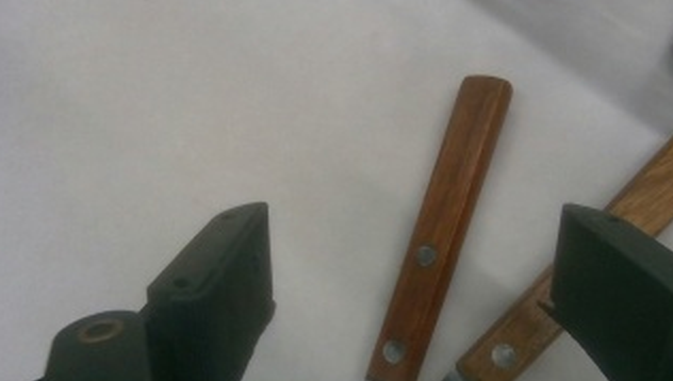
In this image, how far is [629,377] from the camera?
72 millimetres

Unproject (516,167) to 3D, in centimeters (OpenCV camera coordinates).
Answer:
(5.8, -0.8, 14.5)

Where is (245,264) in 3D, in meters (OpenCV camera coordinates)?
(-0.016, 0.013, 0.083)

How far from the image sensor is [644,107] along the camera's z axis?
0.144m

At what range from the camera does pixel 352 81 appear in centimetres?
16.3

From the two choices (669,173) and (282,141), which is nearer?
(669,173)

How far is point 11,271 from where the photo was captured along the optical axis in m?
0.161

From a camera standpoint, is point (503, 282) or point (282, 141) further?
point (282, 141)

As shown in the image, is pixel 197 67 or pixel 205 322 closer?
pixel 205 322

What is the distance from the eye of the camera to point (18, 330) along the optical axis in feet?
0.505

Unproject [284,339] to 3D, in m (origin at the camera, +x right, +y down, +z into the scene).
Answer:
(-0.015, 0.045, 0.140)

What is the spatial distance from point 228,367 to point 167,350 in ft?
0.038

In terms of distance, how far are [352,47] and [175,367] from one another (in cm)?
12.9

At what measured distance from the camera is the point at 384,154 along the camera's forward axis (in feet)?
0.502

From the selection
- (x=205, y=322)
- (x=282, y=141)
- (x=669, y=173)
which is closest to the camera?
(x=205, y=322)

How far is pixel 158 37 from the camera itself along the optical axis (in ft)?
0.594

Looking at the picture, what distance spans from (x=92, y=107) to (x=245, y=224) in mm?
120

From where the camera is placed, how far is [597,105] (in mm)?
147

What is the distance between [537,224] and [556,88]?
0.158 feet

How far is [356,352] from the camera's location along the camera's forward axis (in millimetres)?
136

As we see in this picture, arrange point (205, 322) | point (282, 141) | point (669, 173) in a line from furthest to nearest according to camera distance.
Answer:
point (282, 141)
point (669, 173)
point (205, 322)

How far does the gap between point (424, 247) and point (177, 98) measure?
0.341 feet

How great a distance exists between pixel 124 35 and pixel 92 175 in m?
0.057
